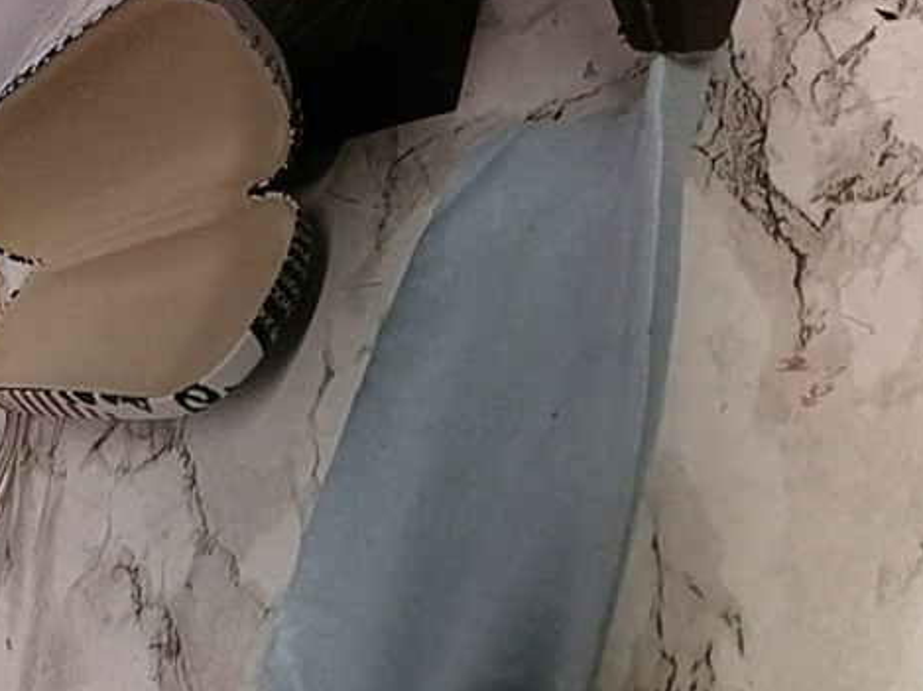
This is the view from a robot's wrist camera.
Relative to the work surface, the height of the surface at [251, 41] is 0.05 m.
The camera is 0.11 m above the work surface.
